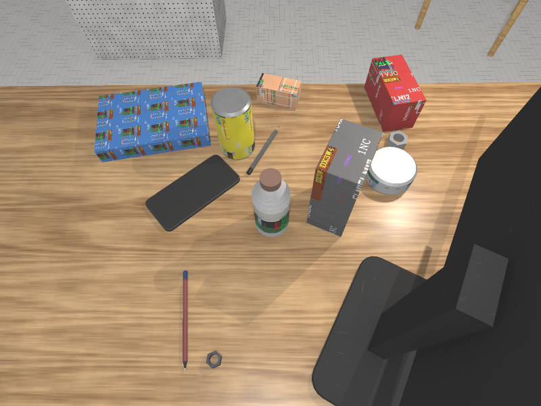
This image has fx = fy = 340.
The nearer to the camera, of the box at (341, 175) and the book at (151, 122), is the box.
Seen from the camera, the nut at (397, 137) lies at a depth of 65.8 cm.
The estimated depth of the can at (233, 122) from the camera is 55.5 cm.
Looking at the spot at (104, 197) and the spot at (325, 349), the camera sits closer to the spot at (325, 349).
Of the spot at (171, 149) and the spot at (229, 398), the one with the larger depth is the spot at (171, 149).
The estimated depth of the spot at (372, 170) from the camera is 58.9 cm.
